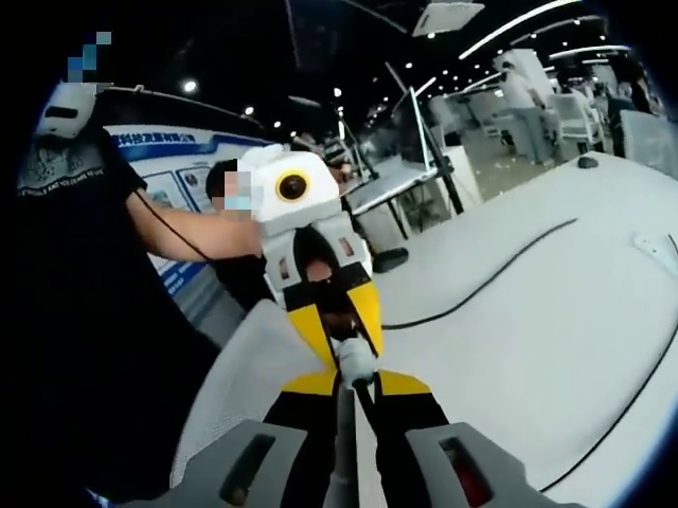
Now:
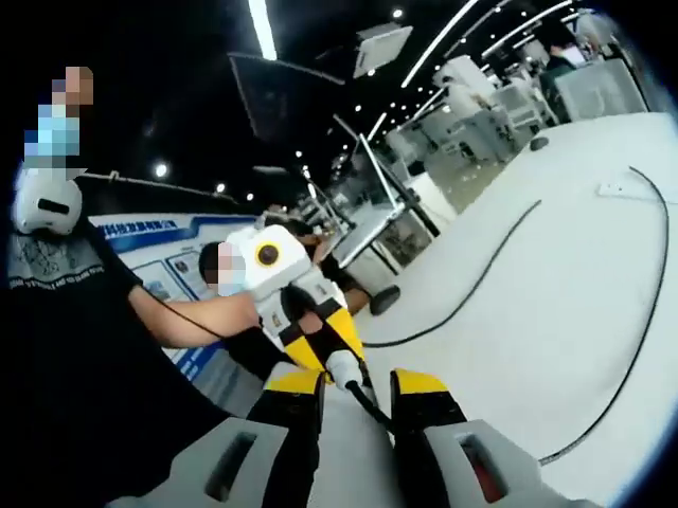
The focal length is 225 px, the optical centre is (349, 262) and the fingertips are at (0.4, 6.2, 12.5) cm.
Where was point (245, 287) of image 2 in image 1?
[255, 218]
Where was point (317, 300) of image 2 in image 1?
[339, 258]
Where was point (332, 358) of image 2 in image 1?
[345, 347]
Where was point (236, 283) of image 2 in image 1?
[246, 210]
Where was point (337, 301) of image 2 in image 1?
[364, 268]
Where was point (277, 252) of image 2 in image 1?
[304, 185]
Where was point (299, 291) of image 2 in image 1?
[318, 238]
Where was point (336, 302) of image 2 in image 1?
[363, 270]
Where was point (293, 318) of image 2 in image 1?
[302, 266]
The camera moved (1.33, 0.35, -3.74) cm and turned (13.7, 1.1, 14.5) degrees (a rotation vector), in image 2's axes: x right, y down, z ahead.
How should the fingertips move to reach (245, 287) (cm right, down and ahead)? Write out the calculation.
Match in image 1: (255, 218)
Lens distortion: too large to triangulate
Depth ≈ 21.8 cm
Right of the camera ≈ -11.0 cm
Down from the camera ≈ 2.6 cm
Offset = (right, down, depth) - fingertips = (-11.0, 2.6, 21.8) - (0.4, 6.2, 12.5) = (-11.4, -3.6, 9.3) cm
Between the fingers? no
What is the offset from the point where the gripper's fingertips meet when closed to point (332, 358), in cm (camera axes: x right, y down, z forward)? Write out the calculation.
Match in image 1: (345, 347)
Lens distortion: too large to triangulate
Depth ≈ 14.9 cm
Right of the camera ≈ -1.2 cm
Down from the camera ≈ 6.8 cm
Offset = (right, down, depth) - fingertips = (-1.2, 6.8, 14.9) - (0.4, 6.2, 12.5) = (-1.6, 0.6, 2.4) cm
Between the fingers? no
